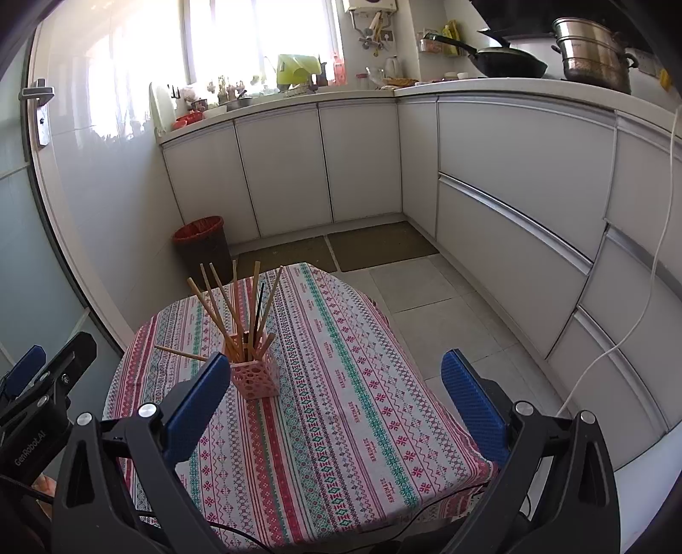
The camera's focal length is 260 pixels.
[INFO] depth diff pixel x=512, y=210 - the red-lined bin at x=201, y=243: -42.7 cm.
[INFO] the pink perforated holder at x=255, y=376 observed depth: 38.7 cm.
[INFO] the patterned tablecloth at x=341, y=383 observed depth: 43.5 cm.
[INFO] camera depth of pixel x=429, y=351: 77.2 cm.
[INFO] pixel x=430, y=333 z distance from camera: 83.1 cm.
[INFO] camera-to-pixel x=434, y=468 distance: 28.6 cm.
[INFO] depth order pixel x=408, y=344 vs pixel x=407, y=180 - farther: Pixel x=407, y=180.
